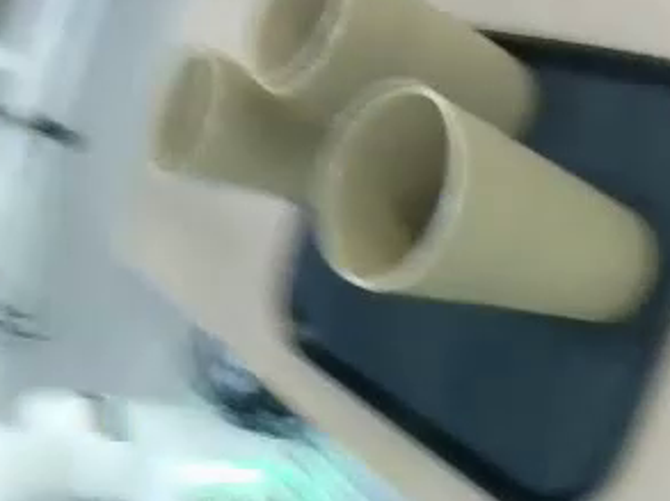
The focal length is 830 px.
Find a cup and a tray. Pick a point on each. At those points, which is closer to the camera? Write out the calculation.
Cup: pixel (465, 216), depth ≈ 31.4 cm
Tray: pixel (527, 399), depth ≈ 47.2 cm
Comparison: 31.4 < 47.2
Answer: cup
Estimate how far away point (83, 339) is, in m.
3.38
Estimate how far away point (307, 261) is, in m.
0.65
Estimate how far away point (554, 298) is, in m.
0.39
